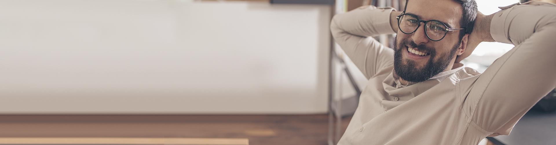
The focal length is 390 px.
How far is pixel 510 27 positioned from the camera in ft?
2.17

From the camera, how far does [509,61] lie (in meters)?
0.64

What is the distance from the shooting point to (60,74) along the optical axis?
2.83 meters

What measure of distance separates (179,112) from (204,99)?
0.71 ft

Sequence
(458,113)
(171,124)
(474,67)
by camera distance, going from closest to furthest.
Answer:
1. (458,113)
2. (474,67)
3. (171,124)

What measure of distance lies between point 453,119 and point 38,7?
2.84 metres

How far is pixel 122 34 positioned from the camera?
273cm

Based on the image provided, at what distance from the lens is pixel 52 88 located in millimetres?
2842

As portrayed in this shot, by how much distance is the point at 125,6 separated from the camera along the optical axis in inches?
105

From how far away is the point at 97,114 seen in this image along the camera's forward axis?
114 inches

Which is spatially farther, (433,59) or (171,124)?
(171,124)

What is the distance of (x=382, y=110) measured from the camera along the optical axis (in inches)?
36.1

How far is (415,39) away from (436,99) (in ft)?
0.43

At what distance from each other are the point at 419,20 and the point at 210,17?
2.10m

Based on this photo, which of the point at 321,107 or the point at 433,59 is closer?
the point at 433,59

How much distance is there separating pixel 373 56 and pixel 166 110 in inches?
85.0

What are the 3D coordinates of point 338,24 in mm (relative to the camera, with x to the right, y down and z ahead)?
(183, -144, 1155)

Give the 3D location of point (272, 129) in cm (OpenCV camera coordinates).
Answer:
(-4, 38, 256)

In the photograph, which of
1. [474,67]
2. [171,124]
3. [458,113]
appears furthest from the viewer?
[171,124]

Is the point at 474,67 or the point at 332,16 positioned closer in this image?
the point at 474,67

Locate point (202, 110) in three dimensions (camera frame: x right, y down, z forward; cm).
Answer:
(-57, 29, 292)

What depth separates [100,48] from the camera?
2.77 m

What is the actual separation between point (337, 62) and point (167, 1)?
48.8 inches
